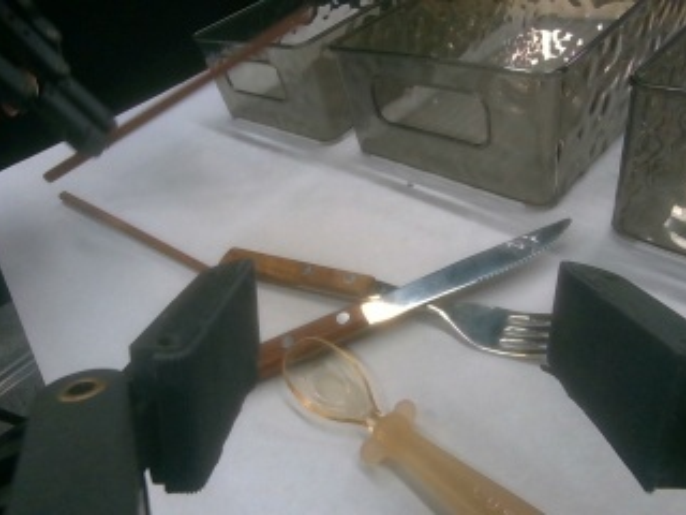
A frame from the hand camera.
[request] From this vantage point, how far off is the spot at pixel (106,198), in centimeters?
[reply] Around 39.3cm.
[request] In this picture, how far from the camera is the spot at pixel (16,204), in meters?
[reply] Around 0.430m.
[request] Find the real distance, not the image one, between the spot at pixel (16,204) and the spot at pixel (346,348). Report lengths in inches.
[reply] Around 14.9in.
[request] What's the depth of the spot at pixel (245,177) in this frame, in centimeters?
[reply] Around 35.8cm.
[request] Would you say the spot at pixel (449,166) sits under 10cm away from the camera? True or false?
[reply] False.
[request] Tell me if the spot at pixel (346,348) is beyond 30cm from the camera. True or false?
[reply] False.
